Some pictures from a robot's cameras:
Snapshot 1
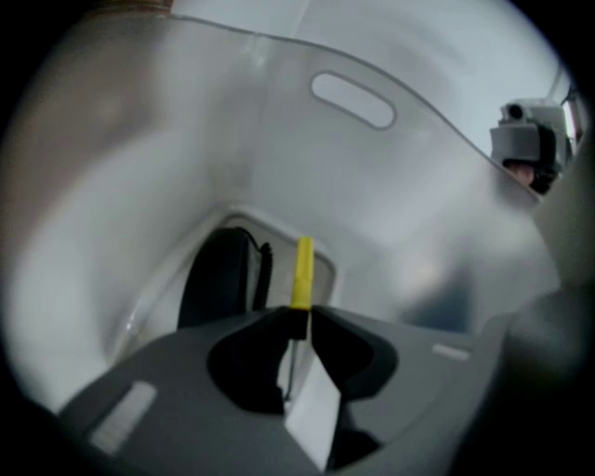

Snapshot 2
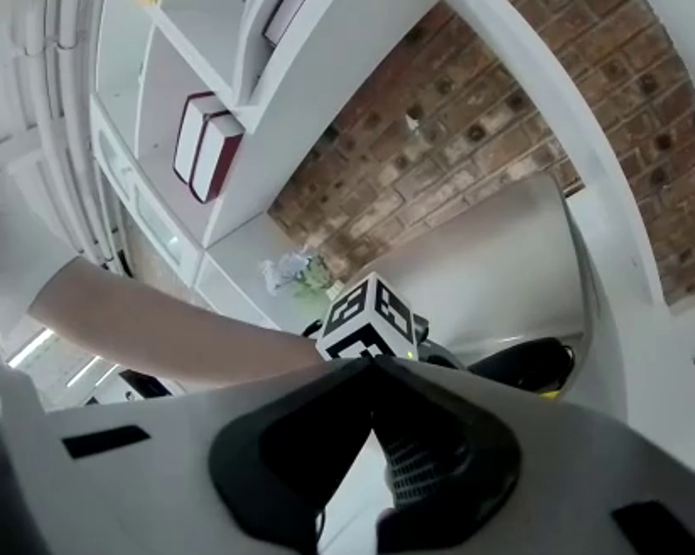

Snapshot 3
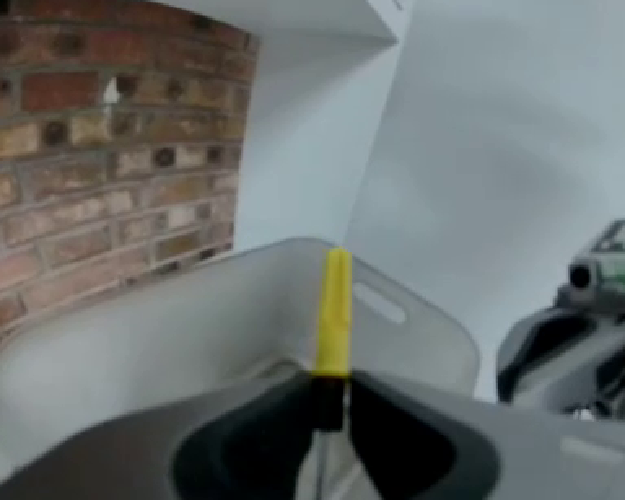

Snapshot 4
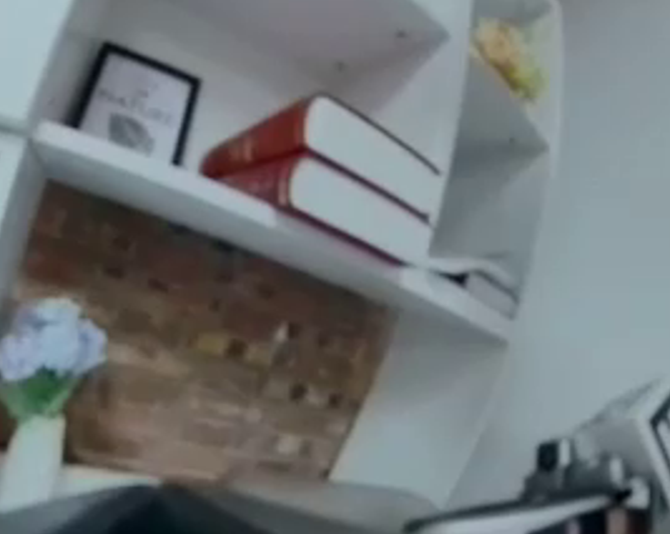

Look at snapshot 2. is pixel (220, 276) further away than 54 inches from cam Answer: no
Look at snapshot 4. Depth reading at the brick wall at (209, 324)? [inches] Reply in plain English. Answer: The camera is 24.4 inches from the brick wall at (209, 324).
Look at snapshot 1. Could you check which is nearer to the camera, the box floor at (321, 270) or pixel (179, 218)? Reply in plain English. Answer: Closer: pixel (179, 218)
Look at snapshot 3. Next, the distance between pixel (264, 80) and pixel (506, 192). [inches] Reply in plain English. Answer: Straight line: 16.0 inches.
